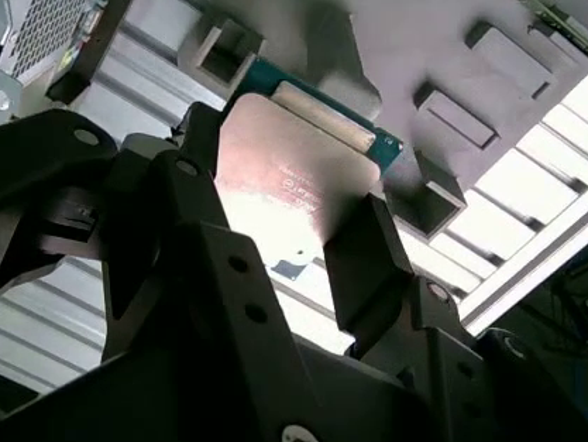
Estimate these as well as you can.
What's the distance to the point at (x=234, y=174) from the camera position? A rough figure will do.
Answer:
6in
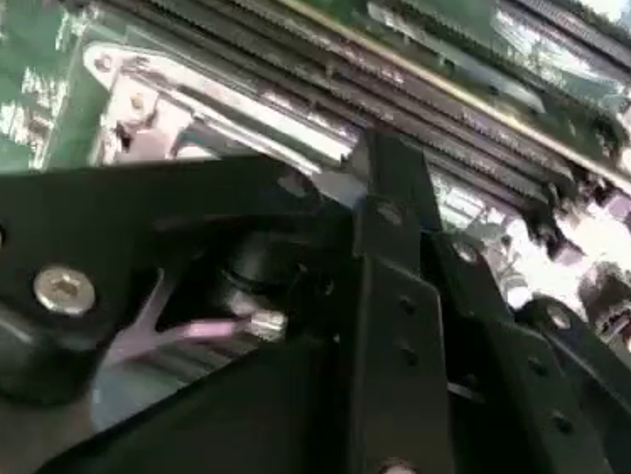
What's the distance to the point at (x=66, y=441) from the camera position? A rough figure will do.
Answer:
3in
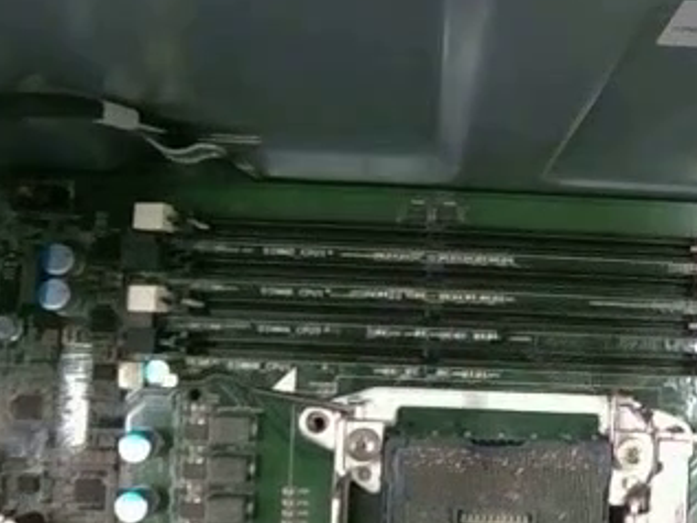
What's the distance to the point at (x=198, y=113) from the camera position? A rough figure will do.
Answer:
8in
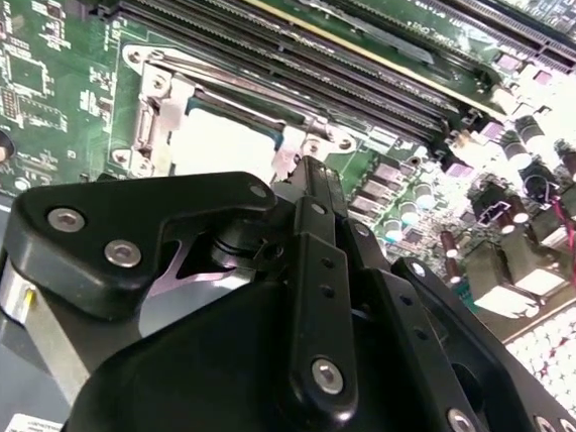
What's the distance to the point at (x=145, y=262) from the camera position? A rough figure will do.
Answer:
3in
